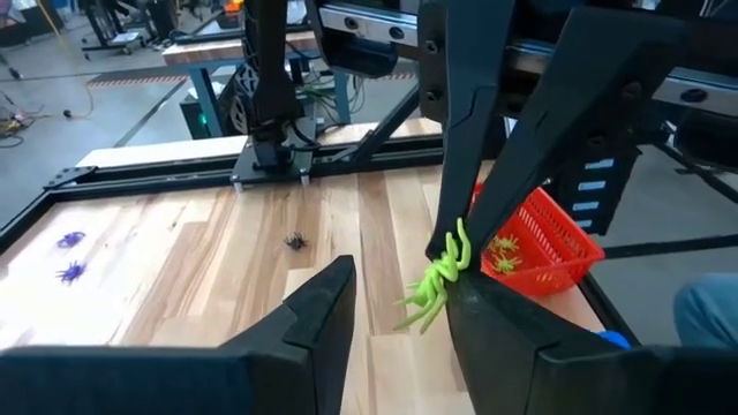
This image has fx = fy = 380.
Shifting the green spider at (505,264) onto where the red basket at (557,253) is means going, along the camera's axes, 6 centimetres to the right, 1 centimetre up and 1 centimetre back.
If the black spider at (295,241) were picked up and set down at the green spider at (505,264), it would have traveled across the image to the right.
